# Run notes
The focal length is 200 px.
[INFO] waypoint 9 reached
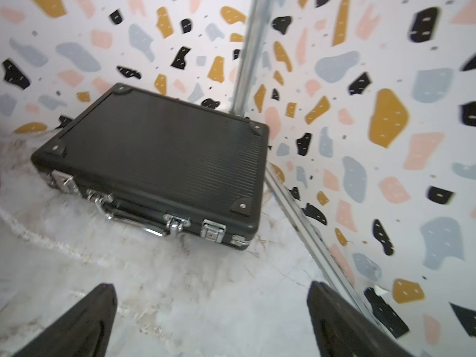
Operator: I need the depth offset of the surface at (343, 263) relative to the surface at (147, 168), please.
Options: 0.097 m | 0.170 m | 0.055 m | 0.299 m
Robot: 0.097 m
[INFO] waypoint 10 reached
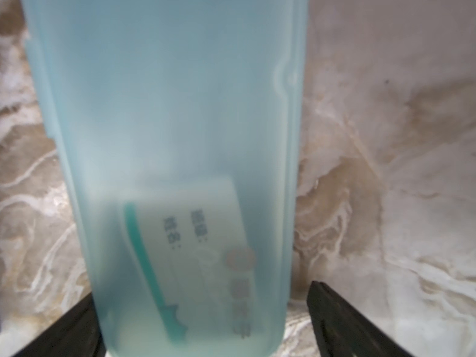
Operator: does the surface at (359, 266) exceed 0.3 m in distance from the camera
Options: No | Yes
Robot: No
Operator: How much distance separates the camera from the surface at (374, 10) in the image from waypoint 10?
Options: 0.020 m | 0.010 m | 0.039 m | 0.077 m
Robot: 0.077 m
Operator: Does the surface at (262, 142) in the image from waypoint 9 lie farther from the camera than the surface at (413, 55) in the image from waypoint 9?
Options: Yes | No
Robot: Yes
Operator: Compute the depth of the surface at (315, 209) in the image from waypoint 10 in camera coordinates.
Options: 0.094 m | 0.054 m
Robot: 0.094 m
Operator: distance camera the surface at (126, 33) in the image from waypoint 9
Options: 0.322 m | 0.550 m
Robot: 0.322 m
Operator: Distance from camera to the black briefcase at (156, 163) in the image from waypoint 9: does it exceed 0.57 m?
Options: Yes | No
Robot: No
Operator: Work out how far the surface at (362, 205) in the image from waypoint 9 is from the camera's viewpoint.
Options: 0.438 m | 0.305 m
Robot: 0.305 m
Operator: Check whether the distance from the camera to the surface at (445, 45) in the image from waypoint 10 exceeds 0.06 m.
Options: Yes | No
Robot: Yes
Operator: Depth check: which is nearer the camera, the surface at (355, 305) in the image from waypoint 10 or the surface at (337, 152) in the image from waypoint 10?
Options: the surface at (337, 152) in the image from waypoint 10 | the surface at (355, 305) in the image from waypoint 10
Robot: the surface at (337, 152) in the image from waypoint 10
